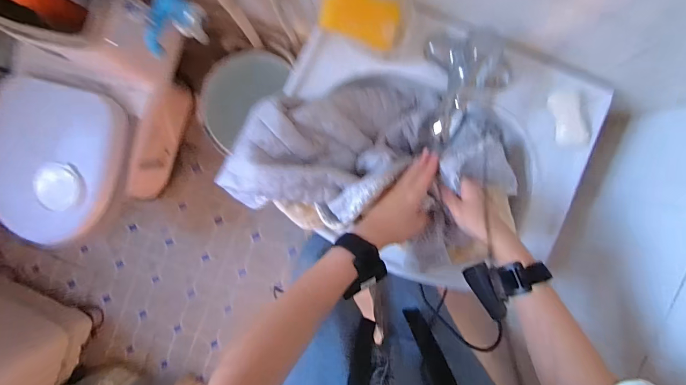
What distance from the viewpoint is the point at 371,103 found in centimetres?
56.6

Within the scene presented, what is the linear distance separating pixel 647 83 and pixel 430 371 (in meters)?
0.53

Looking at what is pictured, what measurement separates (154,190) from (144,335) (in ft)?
1.89

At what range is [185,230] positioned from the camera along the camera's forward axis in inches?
54.69

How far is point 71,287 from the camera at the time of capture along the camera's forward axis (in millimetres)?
1461

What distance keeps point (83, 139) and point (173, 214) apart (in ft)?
1.77

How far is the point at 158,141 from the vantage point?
128.7 centimetres

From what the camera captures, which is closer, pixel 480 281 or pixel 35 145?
pixel 480 281

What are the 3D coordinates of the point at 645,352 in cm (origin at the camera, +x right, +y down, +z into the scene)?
(35.7, 18.9, 42.8)

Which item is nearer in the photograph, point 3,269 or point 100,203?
point 100,203

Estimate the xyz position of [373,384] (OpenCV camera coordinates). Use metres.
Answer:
(0.040, 0.249, 0.470)

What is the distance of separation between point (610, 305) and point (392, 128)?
1.281ft

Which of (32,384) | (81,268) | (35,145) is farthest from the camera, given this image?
(81,268)

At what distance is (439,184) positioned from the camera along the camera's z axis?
0.52m

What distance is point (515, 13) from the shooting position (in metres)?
0.50

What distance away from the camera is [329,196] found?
53.7 cm

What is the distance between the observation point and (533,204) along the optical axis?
22.64 inches

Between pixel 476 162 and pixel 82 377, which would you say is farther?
pixel 82 377

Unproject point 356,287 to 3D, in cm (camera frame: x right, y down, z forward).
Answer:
(1.7, 12.2, 46.5)

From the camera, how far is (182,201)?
4.552 feet

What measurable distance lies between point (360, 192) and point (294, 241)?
0.92m

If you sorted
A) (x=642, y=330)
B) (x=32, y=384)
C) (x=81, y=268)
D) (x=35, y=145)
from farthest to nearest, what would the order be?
(x=81, y=268), (x=32, y=384), (x=35, y=145), (x=642, y=330)

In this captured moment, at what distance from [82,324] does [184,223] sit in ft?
1.67
